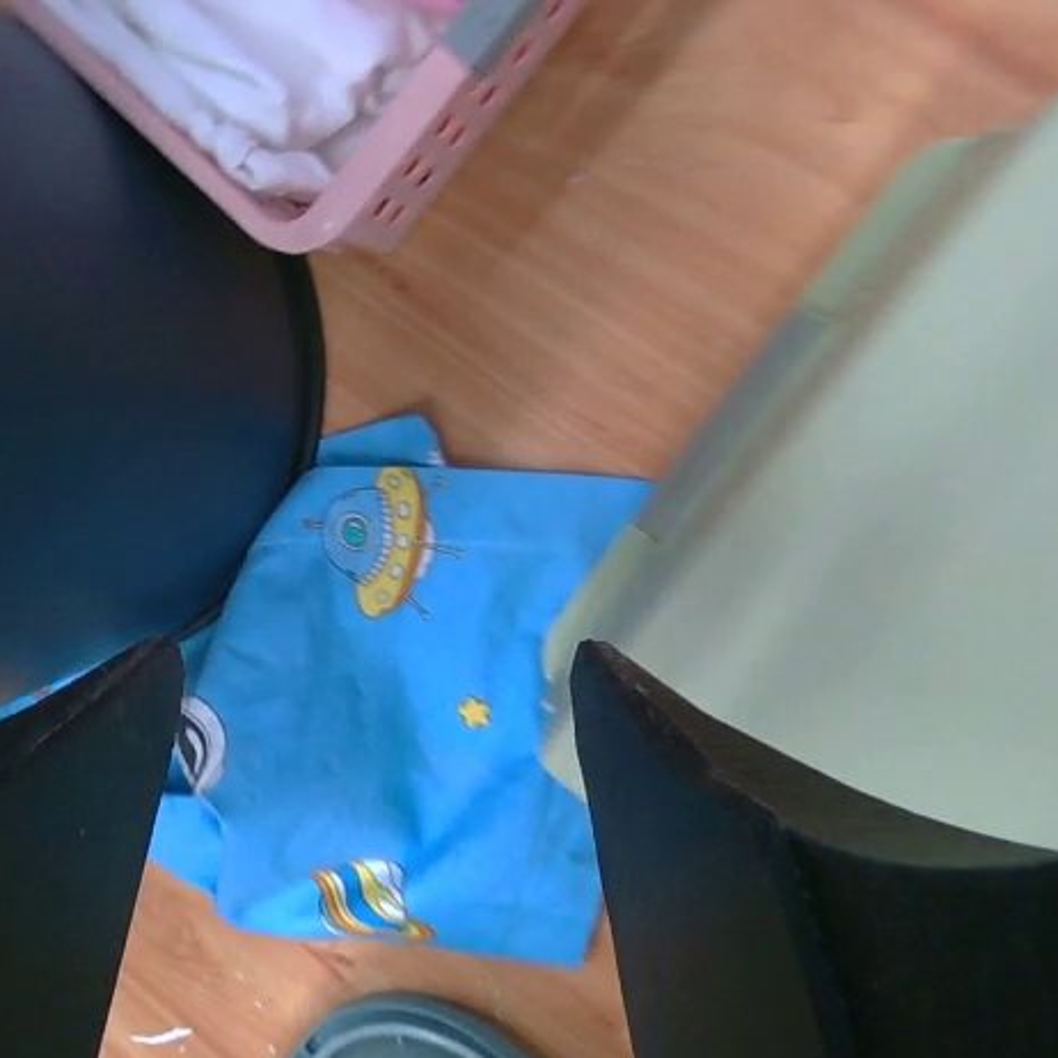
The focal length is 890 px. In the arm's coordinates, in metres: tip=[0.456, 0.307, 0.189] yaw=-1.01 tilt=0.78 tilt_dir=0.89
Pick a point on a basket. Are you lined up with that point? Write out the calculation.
Basket: pixel (493, 46)
Going straight down, the gripper lands at: (537, 540)
Offset right in the image ≈ 0.000 m
Offset up in the image ≈ 0.128 m
Image right, in the arm's axes = (cos(yaw), sin(yaw)) = (cos(-1.01), sin(-1.01)) = (0.532, -0.847)
Image up, in the arm's axes = (-sin(yaw), cos(yaw)) = (0.847, 0.532)
Move = offset right × image right + offset up × image up = 0.000 × (0.532, -0.847) + 0.128 × (0.847, 0.532) = (0.108, 0.068) m
Goal = tip + move = (0.456, 0.307) + (0.108, 0.068) = (0.564, 0.375) m
Distance to move = √(0.108² + 0.068²) = 0.128 m
Lined up (within 0.02 m)? 0.128 ≥ 0.02, so no
